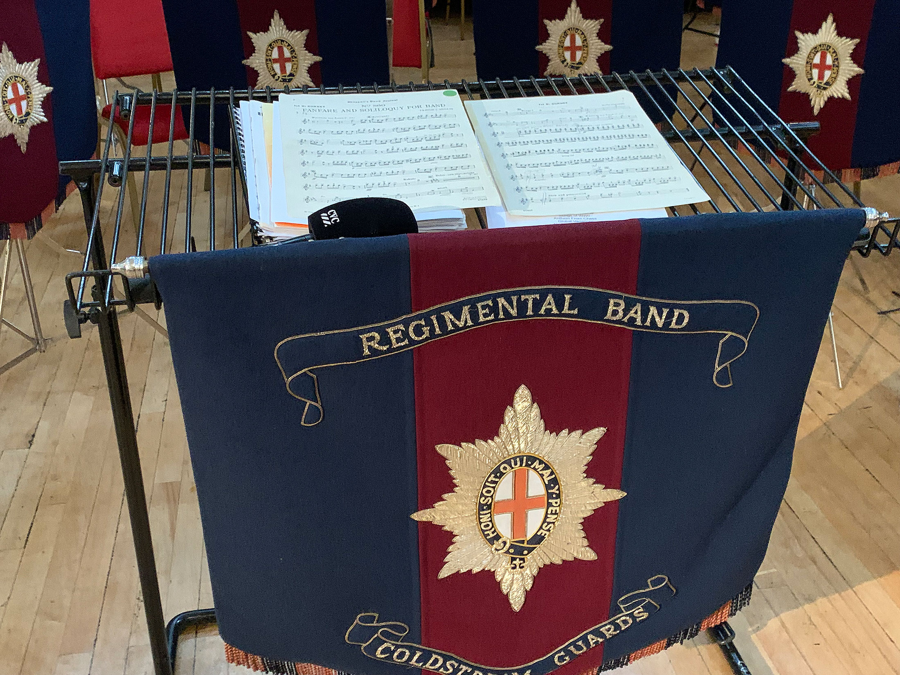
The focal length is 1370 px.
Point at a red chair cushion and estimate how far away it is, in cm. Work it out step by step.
Position in the image: (146, 123)
Edge pixels: (104, 118), (186, 129)
Apparent span = √((186 − 104)² + (129 − 118)²) = 83 px
True span ≈ 16.7 cm
Distance from the camera = focal length × true span / apparent span = 1370 × 16.7 / 83 = 275.7 cm
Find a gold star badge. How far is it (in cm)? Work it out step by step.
Position in the image: (519, 500)
Edge pixels: (474, 572), (561, 431)
Apparent span = √((561 − 474)² + (572 − 431)²) = 166 px
True span ≈ 18.6 cm
Distance from the camera = focal length × true span / apparent span = 1370 × 18.6 / 166 = 153.5 cm
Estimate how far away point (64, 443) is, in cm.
250.4
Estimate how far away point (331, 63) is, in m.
2.72
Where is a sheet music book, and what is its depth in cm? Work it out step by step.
Position in the image: (459, 158)
Edge pixels: (243, 155), (689, 173)
Apparent span = √((689 − 243)² + (173 − 155)²) = 446 px
True span ≈ 52.0 cm
Distance from the camera = focal length × true span / apparent span = 1370 × 52.0 / 446 = 159.7 cm
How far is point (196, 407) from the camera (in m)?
1.44
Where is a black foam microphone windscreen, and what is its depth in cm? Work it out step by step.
Position in the image: (363, 219)
Edge pixels: (307, 221), (415, 216)
Apparent span = √((415 − 307)² + (221 − 216)²) = 108 px
True span ≈ 11.2 cm
Distance from the camera = focal length × true span / apparent span = 1370 × 11.2 / 108 = 142.1 cm
